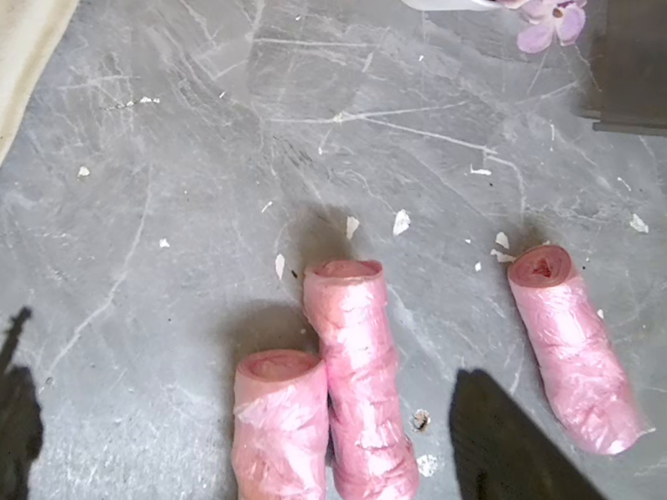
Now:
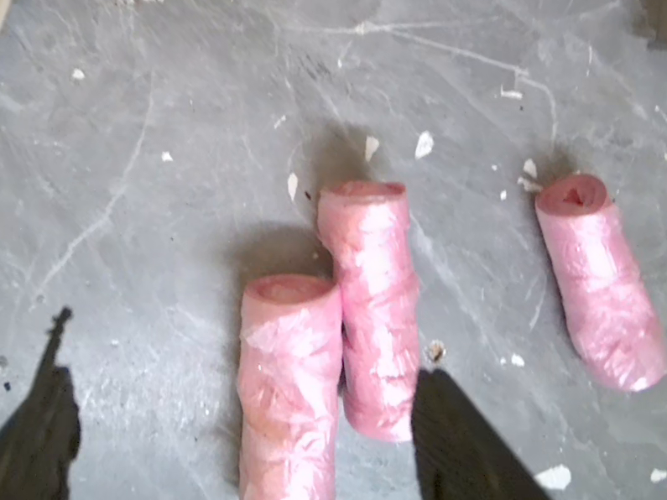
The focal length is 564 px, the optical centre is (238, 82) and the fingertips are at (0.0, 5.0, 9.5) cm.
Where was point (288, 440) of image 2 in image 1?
out of view
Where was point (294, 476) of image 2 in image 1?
out of view
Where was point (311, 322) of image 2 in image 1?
[298, 397]
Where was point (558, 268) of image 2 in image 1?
[532, 335]
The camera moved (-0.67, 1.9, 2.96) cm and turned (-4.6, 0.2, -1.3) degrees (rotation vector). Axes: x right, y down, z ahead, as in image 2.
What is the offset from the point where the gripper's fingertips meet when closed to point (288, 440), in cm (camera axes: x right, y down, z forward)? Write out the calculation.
Same point in image 1: out of view, so can't triangulate
Depth by eye ≈ 22.6 cm
Right of the camera ≈ 2.0 cm
Down from the camera ≈ 13.4 cm
From the fingertips = (right, down, depth) − fingertips = (2.0, 13.4, 22.6) − (0.0, 5.0, 9.5) = (2.0, 8.4, 13.1) cm
Is that point where the fingertips would close? no
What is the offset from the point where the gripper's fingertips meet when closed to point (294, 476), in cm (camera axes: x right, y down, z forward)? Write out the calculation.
Same point in image 1: out of view, so can't triangulate
Depth by eye ≈ 22.6 cm
Right of the camera ≈ 2.3 cm
Down from the camera ≈ 14.8 cm
From the fingertips = (right, down, depth) − fingertips = (2.3, 14.8, 22.6) − (0.0, 5.0, 9.5) = (2.3, 9.8, 13.1) cm
Is that point where the fingertips would close? no
